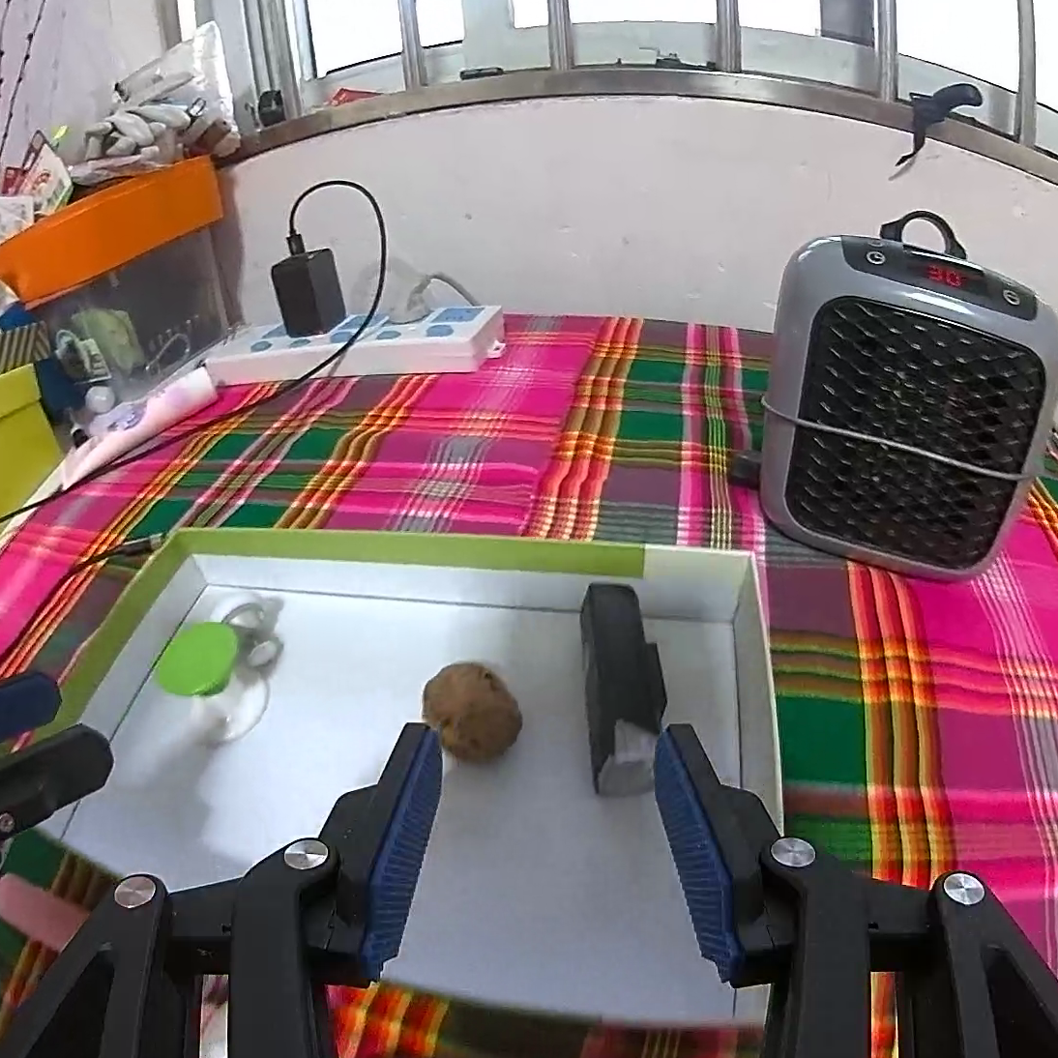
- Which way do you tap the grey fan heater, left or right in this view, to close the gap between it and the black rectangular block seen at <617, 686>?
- Left.
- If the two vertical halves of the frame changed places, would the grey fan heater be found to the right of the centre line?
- No.
